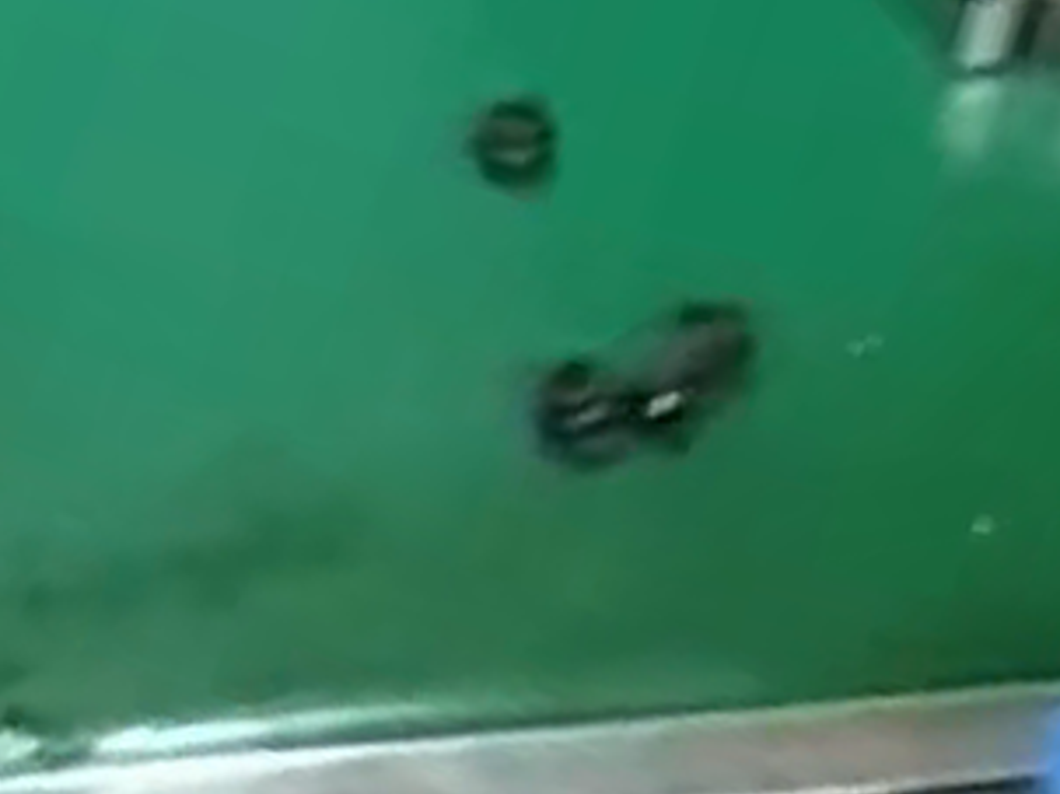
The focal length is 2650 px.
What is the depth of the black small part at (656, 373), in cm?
53.3
